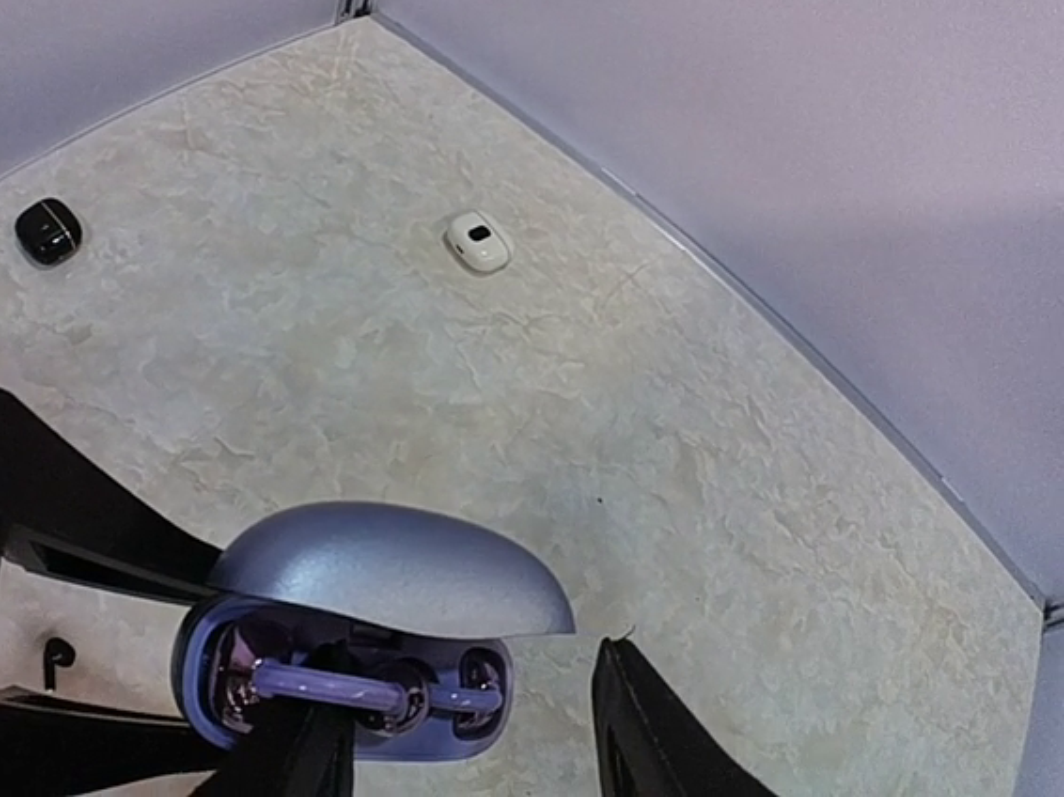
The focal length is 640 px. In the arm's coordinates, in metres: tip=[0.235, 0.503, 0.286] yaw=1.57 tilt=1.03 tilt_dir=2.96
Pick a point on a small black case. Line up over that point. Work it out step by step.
Small black case: at (46, 228)
Spot straight below the gripper: (460, 676)
Gap right in the image ~ -0.243 m
Gap up in the image ~ 0.283 m
Image right, in the arm's axes = (cos(yaw), sin(yaw)) = (cos(1.57), sin(1.57)) = (0.001, 1.000)
Image up, in the arm's axes = (-sin(yaw), cos(yaw)) = (-1.000, 0.001)
Move = gap right * image right + gap up * image up = -0.243 * (0.001, 1.000) + 0.283 * (-1.000, 0.001) = (-0.283, -0.243) m
Goal = tip + move = (0.235, 0.503) + (-0.283, -0.243) = (-0.048, 0.260) m
Distance to move = sqrt((-0.283)**2 + (-0.243)**2) = 0.373 m
Lined up to begin with (within 0.02 m)? 0.373 >= 0.02, so no
